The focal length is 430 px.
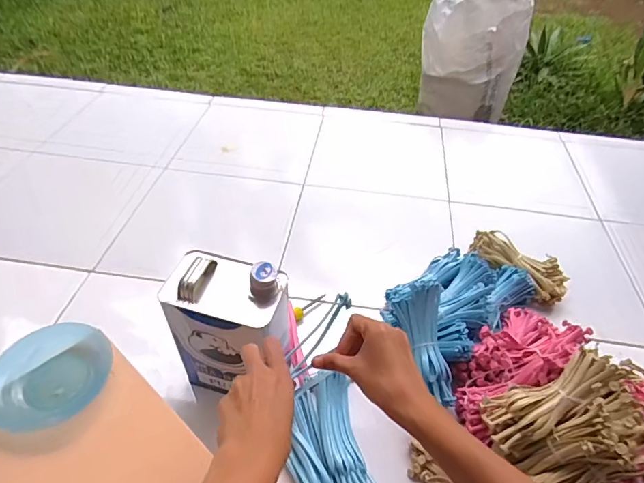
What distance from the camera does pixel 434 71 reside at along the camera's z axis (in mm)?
1590

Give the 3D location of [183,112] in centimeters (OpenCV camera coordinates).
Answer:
(-43.9, -40.9, 137.7)

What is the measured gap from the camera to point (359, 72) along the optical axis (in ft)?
7.15

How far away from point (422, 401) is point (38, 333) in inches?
17.98

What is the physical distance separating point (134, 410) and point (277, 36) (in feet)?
7.67

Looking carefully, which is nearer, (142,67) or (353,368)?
(353,368)

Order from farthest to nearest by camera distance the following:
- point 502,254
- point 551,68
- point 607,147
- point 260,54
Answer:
1. point 260,54
2. point 551,68
3. point 607,147
4. point 502,254

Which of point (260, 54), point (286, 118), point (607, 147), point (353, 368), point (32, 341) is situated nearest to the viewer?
point (353, 368)

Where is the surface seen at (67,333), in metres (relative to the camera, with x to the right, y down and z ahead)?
(-0.311, 0.112, 0.530)

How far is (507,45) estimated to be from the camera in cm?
147.4

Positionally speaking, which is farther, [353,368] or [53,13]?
[53,13]

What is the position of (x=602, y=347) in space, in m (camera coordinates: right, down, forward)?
(0.562, 0.213, 0.867)

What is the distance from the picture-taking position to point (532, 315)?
816 mm

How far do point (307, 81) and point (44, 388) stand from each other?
185.7 centimetres

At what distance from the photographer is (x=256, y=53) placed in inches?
87.32

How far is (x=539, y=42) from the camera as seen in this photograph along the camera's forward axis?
6.580 ft

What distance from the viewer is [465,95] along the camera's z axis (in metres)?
1.58

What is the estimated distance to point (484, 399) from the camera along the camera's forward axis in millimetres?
626

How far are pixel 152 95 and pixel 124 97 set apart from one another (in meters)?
0.09

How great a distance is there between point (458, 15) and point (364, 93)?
1.912 ft

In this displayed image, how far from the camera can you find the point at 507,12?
1.51m

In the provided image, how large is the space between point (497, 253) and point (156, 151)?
95.0cm

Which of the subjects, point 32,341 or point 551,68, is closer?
point 32,341
